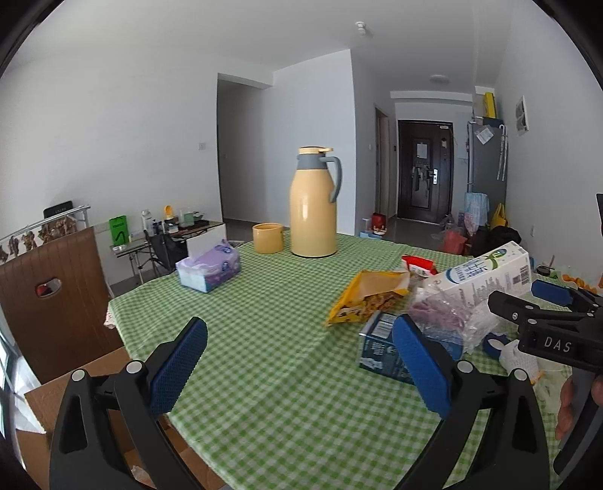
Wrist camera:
Does this frame include the green checked tabletop? yes
Find the purple tissue box. Give the pixel, then the depth in m. [209, 267], 0.48 meters
Depth estimate for the spot at pixel [449, 193], please. 3.86 meters
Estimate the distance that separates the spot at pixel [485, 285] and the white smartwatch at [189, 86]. can't see any white smartwatch
Locate the yellow thermos with one point. [313, 203]
Find the distance between the spot at pixel [462, 120] and the camera. 3.14 meters
What depth does the camera see the yellow cup at [268, 237] at? 0.69 meters
